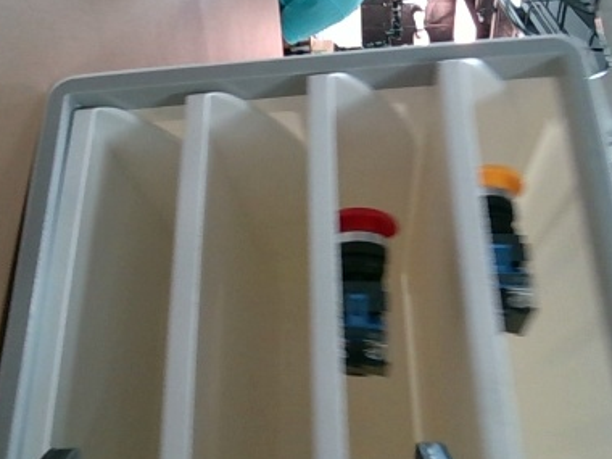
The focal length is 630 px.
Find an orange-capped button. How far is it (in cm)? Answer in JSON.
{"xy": [508, 258], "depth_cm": 28.5}
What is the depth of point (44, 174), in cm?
32.1
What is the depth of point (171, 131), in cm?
36.0
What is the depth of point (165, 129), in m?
0.36
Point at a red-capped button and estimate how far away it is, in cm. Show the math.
Pixel: (363, 290)
Endpoints: (368, 208), (368, 376)
Size in pixels = 376 − 208 = 168 px
True size ≈ 7.9 cm
Distance = focal length × true size / size in pixels = 630 × 7.9 / 168 = 29.6 cm
